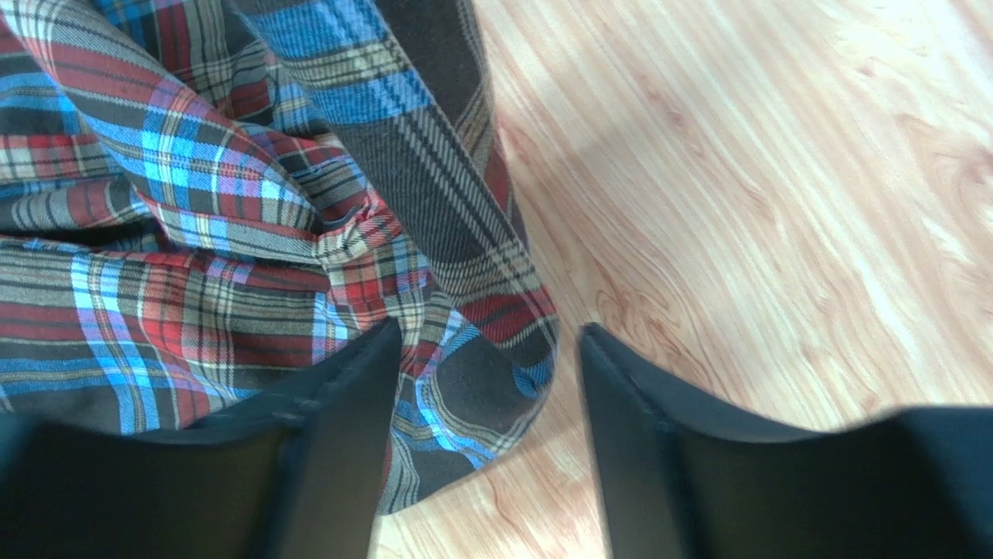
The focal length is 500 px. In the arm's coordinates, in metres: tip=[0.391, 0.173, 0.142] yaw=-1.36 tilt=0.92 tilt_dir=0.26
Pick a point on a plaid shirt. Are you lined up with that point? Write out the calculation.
Plaid shirt: pixel (257, 195)
Going straight down, the gripper lands at: (488, 335)
Gap right in the image ≈ -0.116 m
Gap up in the image ≈ 0.061 m
Image right, in the arm's axes = (cos(yaw), sin(yaw)) = (cos(-1.36), sin(-1.36)) = (0.209, -0.978)
Image up, in the arm's axes = (-sin(yaw), cos(yaw)) = (0.978, 0.209)
Move = gap right * image right + gap up * image up = -0.116 * (0.209, -0.978) + 0.061 * (0.978, 0.209) = (0.035, 0.126) m
Target = tip + move = (0.391, 0.173) + (0.035, 0.126) = (0.426, 0.299) m
Length of the move = sqrt(0.035^2 + 0.126^2) = 0.131 m
Lined up (within 0.02 m)? 0.131 >= 0.02, so no
